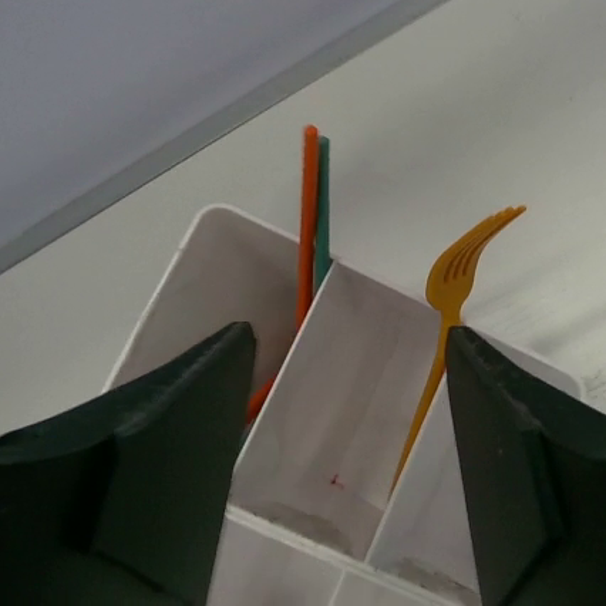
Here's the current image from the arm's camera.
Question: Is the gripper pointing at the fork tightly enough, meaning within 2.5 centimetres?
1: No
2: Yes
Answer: 1: No

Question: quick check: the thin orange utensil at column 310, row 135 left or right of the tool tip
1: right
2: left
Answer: 2: left

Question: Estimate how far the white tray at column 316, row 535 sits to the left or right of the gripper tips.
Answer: Left 1.4 centimetres

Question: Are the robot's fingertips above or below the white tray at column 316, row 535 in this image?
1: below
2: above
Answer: 2: above

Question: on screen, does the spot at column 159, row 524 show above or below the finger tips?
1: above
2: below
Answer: 2: below

